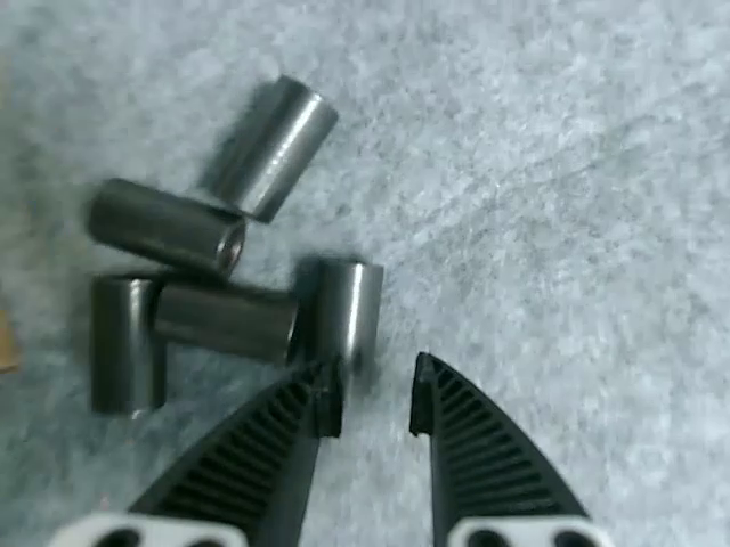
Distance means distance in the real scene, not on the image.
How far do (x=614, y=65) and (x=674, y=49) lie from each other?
0.017 meters

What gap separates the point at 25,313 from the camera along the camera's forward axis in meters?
0.143

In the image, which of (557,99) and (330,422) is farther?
(557,99)

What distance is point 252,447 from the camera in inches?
3.69

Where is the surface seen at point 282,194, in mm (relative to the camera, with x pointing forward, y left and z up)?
(131, 25, 20)

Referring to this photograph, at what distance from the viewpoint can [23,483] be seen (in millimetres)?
144

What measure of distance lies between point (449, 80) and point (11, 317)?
13.7 cm

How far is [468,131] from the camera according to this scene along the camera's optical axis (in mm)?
139

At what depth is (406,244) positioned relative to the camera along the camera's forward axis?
5.51 inches

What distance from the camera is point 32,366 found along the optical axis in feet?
0.471

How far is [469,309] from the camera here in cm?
13.9

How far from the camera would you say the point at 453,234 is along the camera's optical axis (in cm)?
14.0

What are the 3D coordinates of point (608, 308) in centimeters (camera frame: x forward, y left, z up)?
(13.9, -6.2, -0.9)

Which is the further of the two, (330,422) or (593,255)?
(593,255)

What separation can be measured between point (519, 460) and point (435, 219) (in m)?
0.070

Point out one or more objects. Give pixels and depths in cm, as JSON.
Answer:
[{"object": "sleeve", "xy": [348, 303], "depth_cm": 13.0}]

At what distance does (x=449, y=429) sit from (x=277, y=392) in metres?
0.037
